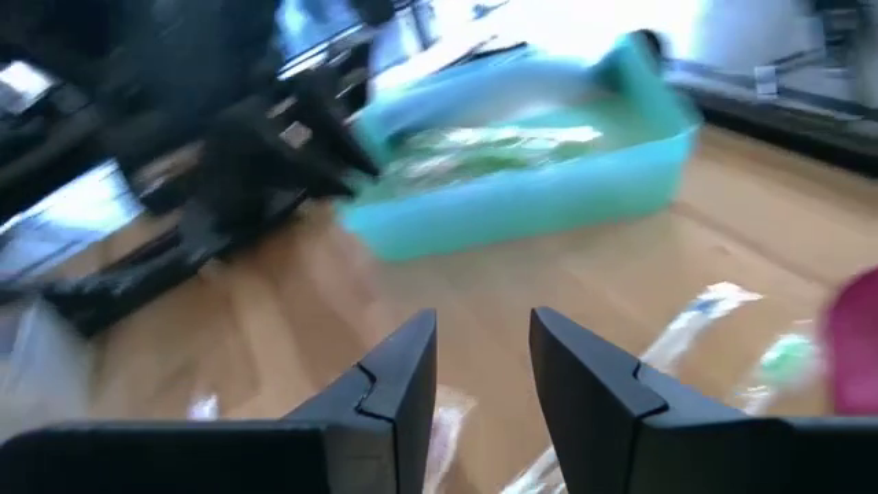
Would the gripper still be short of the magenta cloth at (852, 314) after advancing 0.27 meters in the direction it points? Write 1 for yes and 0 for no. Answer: 0
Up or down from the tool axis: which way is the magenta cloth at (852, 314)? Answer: down
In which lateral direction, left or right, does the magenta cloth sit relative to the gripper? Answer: right
